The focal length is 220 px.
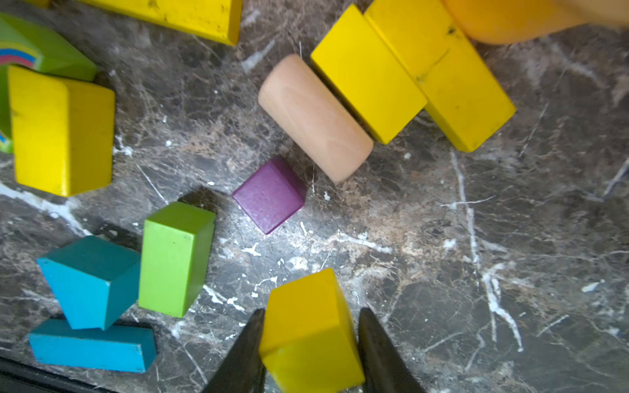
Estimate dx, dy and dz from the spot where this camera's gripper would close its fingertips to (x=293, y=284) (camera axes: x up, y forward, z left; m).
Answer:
(0.013, 0.003, 0.009)

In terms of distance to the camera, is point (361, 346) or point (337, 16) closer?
point (361, 346)

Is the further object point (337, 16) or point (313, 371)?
point (337, 16)

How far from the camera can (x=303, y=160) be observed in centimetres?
14.3

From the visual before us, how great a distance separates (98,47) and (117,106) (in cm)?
3.0

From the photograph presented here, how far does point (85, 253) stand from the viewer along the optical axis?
0.148 meters

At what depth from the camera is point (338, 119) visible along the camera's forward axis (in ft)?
0.358

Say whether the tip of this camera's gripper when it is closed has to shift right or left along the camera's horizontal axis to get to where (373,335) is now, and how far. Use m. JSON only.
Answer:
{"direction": "right", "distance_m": 0.021}

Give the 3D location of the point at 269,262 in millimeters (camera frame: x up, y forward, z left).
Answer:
(-47, 164, 32)

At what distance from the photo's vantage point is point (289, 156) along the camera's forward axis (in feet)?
0.466

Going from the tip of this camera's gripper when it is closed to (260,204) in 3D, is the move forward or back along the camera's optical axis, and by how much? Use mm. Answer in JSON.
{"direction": "forward", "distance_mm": 24}

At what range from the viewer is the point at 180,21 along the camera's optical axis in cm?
11.0

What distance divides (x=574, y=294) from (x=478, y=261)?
0.261ft

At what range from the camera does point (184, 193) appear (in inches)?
5.94

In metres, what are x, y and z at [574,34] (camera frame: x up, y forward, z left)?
(0.081, 0.120, -0.143)

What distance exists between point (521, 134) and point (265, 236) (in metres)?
0.175

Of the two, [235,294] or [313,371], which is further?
[235,294]

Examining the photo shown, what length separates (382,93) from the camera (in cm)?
11.7

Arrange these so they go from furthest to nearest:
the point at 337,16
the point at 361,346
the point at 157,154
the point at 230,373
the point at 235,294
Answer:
1. the point at 235,294
2. the point at 157,154
3. the point at 337,16
4. the point at 361,346
5. the point at 230,373

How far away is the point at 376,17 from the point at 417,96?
0.136 feet

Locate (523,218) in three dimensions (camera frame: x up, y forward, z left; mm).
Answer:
(-15, 149, -143)

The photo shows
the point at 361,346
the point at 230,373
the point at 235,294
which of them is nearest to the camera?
the point at 230,373

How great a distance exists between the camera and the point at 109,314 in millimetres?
149

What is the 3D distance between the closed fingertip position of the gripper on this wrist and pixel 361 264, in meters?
0.076

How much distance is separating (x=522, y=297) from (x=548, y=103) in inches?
5.09

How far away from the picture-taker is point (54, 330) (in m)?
0.175

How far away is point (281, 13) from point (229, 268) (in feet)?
0.521
